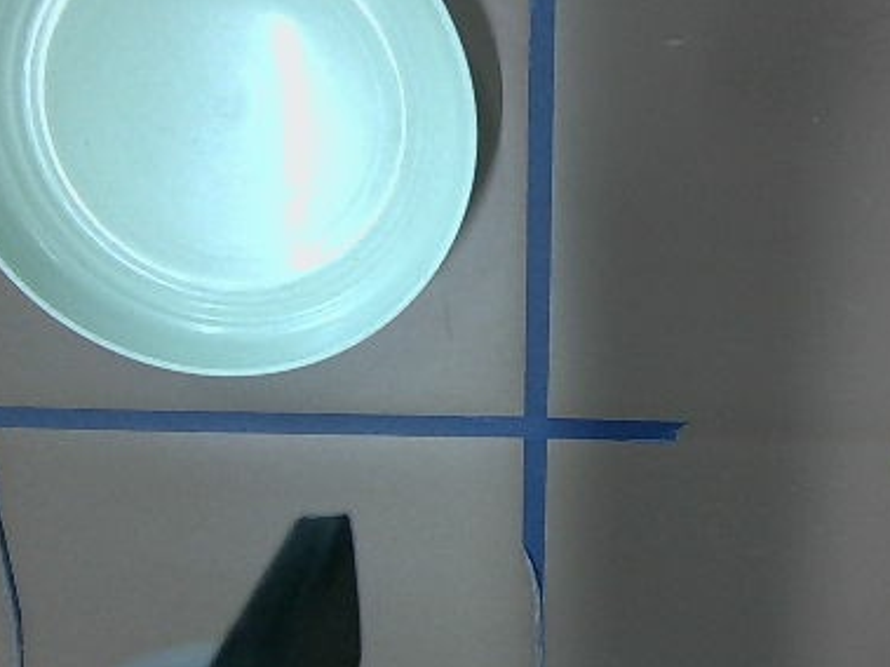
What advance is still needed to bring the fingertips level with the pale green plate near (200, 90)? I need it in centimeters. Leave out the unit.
27.0
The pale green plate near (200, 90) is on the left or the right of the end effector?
left
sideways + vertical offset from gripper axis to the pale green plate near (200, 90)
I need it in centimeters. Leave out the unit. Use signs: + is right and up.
(-17.0, 5.3)
